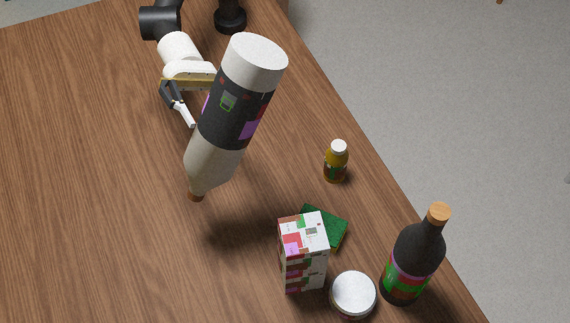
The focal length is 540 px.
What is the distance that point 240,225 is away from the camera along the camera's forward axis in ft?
3.465

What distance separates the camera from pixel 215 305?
970 millimetres

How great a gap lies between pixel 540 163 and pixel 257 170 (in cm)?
149.6

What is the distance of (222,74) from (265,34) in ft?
2.037

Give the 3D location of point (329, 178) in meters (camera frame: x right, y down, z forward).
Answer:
(0.090, 0.035, 1.099)

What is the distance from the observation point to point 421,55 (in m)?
2.471

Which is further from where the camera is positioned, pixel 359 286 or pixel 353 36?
pixel 353 36

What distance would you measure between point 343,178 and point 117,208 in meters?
0.464

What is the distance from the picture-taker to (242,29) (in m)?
1.342

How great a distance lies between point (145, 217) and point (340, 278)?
1.319ft

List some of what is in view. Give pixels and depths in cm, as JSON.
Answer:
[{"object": "box", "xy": [302, 252], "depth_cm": 83.7}, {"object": "bottle", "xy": [415, 258], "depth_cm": 80.9}, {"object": "can", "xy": [352, 295], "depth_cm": 94.6}]

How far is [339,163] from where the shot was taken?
3.432 feet

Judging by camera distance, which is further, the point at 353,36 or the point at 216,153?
the point at 353,36

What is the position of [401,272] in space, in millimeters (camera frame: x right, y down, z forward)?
(187, 178, 858)

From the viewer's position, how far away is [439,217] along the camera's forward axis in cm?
73.4

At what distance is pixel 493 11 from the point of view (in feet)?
8.647

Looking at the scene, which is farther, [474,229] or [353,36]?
[353,36]

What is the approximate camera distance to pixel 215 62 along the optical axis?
50.81 inches
